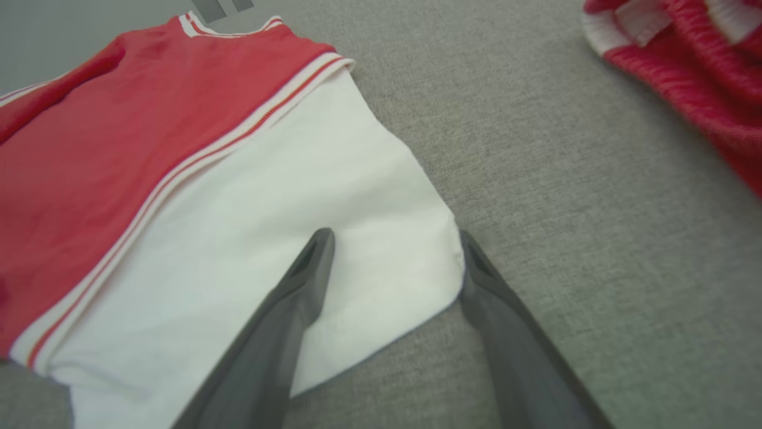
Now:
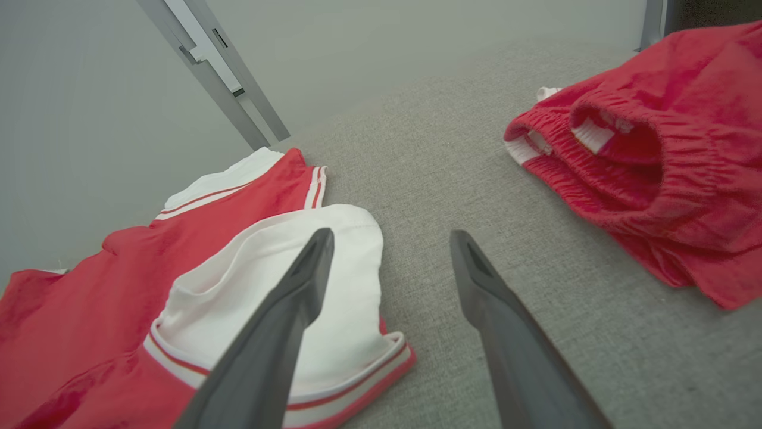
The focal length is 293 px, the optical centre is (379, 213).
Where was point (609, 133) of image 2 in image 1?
[760, 15]
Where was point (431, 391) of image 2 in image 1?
[443, 379]
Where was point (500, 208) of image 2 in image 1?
[565, 115]
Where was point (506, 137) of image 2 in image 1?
[588, 6]
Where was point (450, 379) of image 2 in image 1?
[476, 364]
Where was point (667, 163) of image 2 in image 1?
out of view
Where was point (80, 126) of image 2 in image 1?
out of view
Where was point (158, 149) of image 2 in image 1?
[89, 14]
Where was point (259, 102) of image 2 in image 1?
out of view
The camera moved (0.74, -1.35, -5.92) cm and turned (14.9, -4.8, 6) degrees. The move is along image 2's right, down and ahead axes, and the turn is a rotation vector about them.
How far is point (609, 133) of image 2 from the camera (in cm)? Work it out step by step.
In image 1: (760, 15)
Lens distortion: too large to triangulate
Estimated depth ~ 15.0 cm
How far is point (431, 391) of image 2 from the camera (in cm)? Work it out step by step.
In image 1: (443, 379)
Lens distortion: small
Without the rotation = (443, 379) rotated by (-14.9, 4.8, -6) degrees = (513, 496)
Shift in y = 496 - 391 = 105 px
Pixels from centre = 496 - 213 = 283 px
Depth = (focal length * move down - pixels from centre * move ahead) / shift = (293 * (-1.35) - 283 * (-5.92)) / 105 = (-395.55 - (-1675.36)) / 105 = 1279.81 / 105 = 12.2 cm
